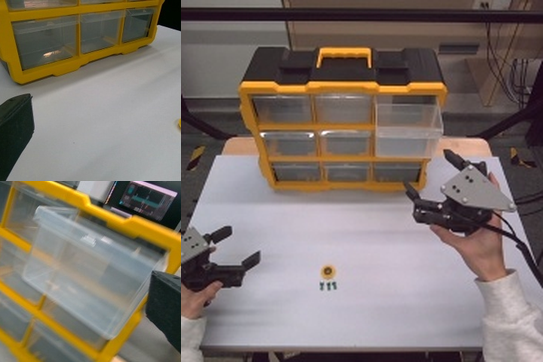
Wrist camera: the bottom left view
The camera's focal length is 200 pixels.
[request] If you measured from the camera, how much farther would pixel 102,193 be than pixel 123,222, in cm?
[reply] Roughly 143.0 centimetres farther from the camera.
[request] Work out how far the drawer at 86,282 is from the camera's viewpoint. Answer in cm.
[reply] Estimated at 18.3 centimetres.
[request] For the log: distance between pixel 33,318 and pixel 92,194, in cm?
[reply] My estimate is 134.9 centimetres.
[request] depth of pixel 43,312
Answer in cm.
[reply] It's roughly 32.4 centimetres from the lens.
